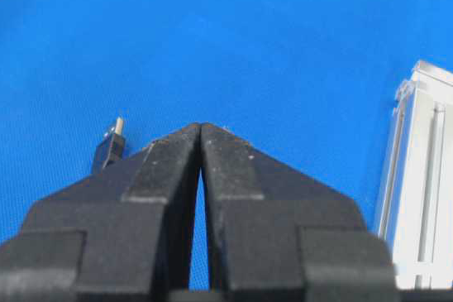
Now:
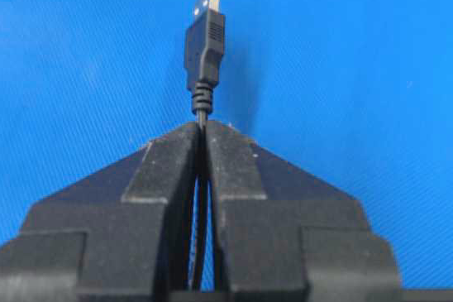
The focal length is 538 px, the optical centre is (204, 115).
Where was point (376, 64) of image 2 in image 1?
hidden
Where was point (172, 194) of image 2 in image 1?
on the gripper
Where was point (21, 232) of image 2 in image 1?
on the gripper
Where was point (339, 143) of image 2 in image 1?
hidden
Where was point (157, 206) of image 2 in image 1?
on the gripper
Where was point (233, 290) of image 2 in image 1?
on the gripper
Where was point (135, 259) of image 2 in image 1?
on the gripper
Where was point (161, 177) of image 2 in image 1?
on the gripper
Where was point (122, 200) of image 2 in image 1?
on the gripper
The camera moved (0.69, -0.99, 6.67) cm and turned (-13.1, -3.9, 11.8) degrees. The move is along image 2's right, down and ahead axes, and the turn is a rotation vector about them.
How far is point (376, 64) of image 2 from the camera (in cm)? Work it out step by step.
Match in image 1: hidden, so can't triangulate
Depth by eye ≈ 19.6 cm
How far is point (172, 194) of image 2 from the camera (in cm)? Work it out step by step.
Match in image 1: it moves with the camera, so can't triangulate
Depth by eye ≈ 9.8 cm
